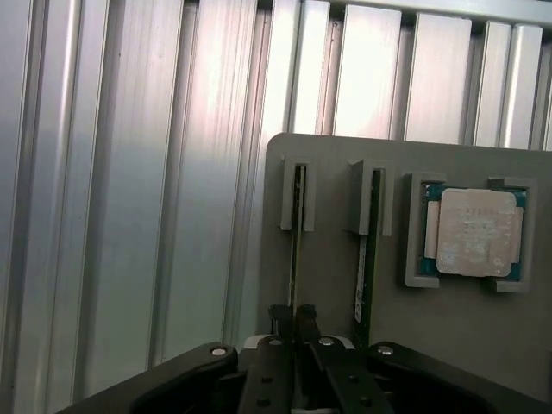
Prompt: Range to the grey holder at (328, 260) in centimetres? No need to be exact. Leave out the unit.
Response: 18

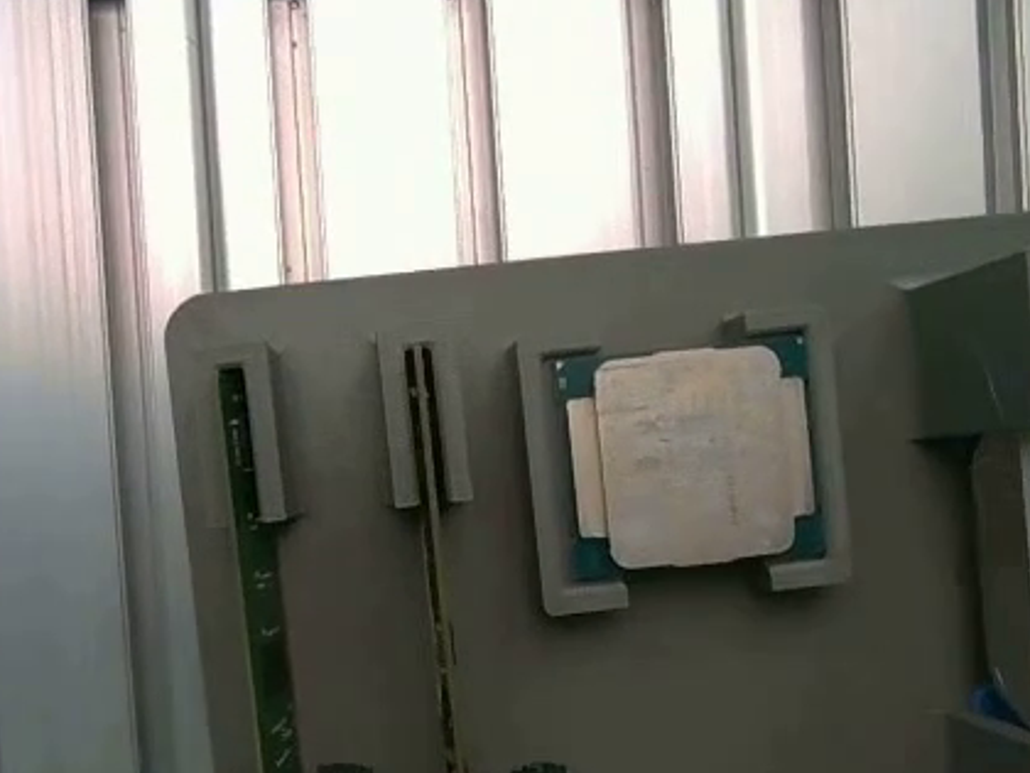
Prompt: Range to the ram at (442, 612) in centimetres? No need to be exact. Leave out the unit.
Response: 20

